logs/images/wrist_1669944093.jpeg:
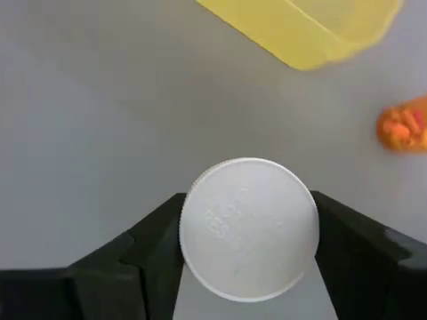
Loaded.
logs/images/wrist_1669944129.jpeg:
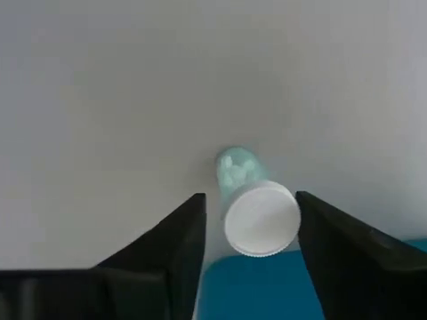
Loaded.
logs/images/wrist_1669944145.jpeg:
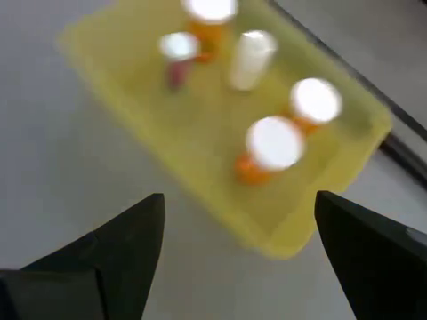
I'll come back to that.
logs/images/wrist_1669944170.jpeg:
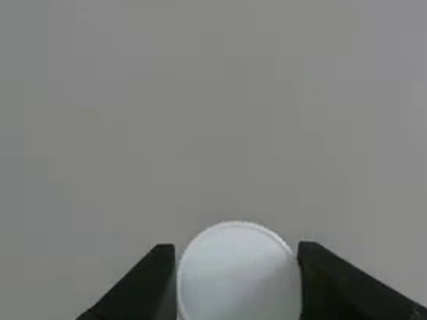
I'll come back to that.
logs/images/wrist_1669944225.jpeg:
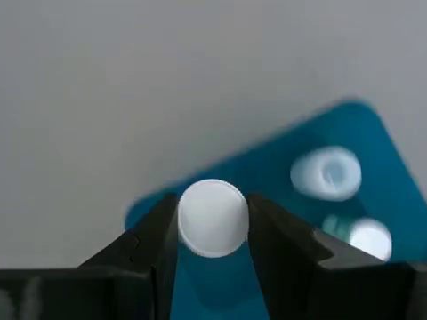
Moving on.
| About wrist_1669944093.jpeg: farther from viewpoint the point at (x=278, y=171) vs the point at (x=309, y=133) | The point at (x=309, y=133) |
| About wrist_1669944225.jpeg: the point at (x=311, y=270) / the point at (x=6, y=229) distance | 291 millimetres |
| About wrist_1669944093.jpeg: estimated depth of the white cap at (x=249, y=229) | 93 millimetres |
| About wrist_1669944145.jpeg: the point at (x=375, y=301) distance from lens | 75 millimetres |
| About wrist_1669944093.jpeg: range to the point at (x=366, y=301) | 70 millimetres |
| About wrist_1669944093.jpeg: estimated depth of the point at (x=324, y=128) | 212 millimetres |
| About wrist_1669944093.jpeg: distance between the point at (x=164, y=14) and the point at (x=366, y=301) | 204 millimetres |
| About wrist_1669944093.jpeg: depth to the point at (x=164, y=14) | 203 millimetres |
